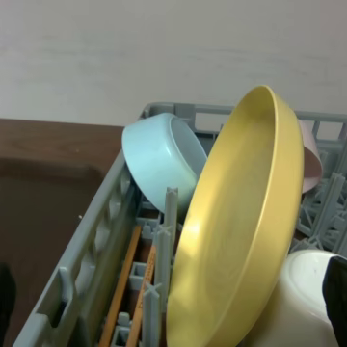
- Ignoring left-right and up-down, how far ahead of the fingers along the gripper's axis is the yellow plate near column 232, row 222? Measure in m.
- around 0.140 m
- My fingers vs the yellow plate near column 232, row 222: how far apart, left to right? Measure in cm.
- right by 5.5 cm
